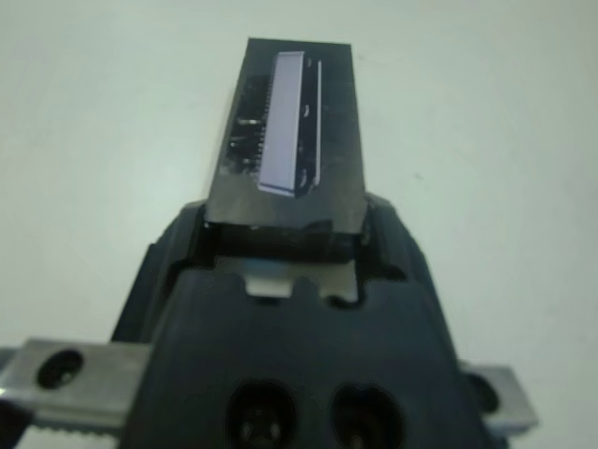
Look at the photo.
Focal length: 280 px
Looking at this photo, would you say the point at (401, 278) is nearer to the camera than the point at (587, 92)? Return a boolean. True
Please compute the straight-line distance between the point at (538, 181) and the point at (285, 50). 14.9 cm.
Depth reading at the point at (102, 166)? 13.3 cm.
Do you think the point at (285, 50) or the point at (297, 216) is closer to the camera? The point at (297, 216).
what depth is the point at (86, 416) at 4.7 cm.
Work out how far the point at (538, 181) is from the camera's viewpoint. 14.3 cm.
